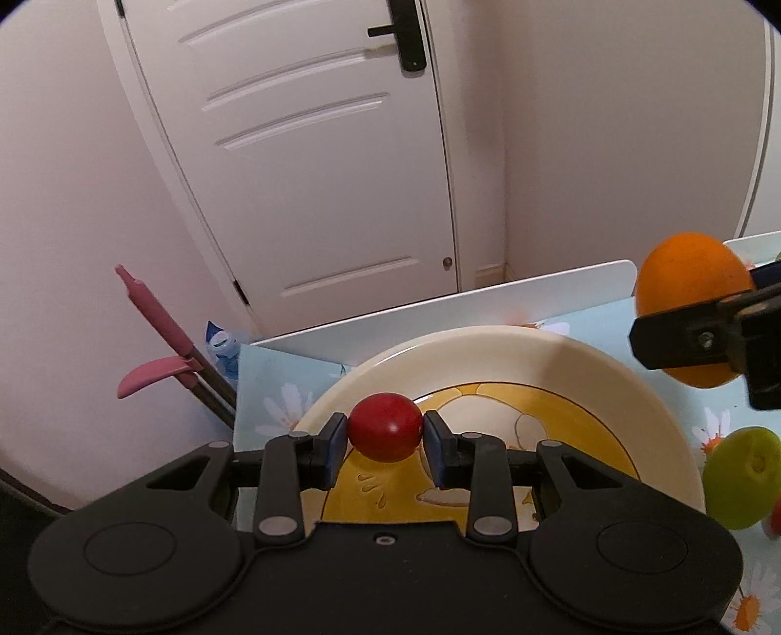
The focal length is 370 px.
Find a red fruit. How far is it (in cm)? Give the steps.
Pixel: (386, 424)
Edges: (383, 462), (386, 393)
Size in pixels = √((386 - 383)² + (462 - 393)²) = 69 px
True size ≈ 2.9 cm
Distance from the camera = focal length · true size / size in pixels = 370 · 2.9 / 69 = 15.6 cm
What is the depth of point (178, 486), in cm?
7.8
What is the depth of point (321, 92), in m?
0.796
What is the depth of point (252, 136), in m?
0.848
